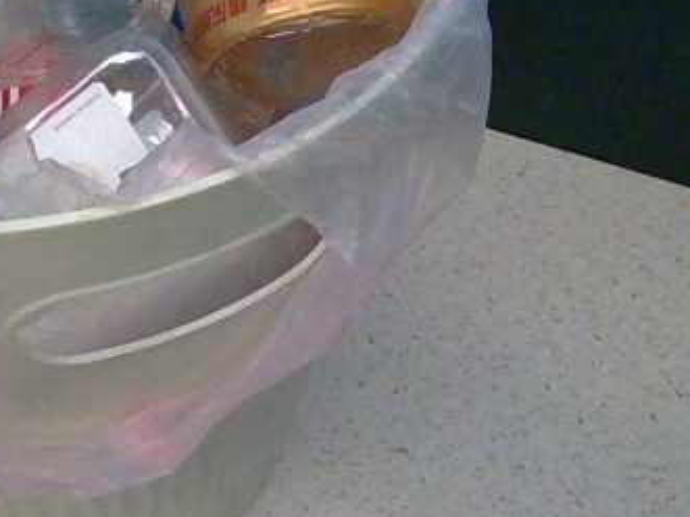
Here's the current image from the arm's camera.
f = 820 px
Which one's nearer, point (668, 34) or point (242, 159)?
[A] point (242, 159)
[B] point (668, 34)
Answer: A
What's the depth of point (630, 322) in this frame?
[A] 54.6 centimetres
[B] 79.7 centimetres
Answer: A
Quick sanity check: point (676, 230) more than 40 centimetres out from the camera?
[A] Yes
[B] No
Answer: A
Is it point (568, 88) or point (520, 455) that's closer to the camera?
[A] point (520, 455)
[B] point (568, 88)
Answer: A
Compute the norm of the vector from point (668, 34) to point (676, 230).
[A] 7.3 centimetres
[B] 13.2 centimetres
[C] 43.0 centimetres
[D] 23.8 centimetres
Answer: B
